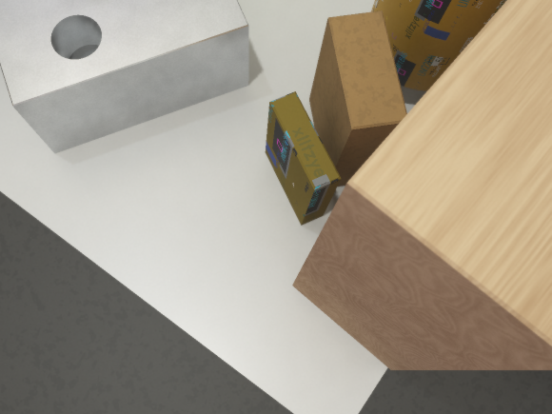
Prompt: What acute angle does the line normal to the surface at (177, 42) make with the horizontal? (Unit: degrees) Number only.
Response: 89

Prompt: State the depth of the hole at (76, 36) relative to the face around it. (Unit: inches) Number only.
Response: 0.9

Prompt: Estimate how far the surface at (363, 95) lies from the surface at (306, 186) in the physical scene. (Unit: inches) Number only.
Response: 1.7

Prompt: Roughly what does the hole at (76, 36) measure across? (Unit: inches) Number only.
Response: 0.9

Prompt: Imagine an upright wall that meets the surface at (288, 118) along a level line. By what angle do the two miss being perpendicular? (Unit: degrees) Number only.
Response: 0

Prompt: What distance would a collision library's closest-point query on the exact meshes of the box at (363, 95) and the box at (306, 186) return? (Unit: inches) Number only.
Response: 0.3

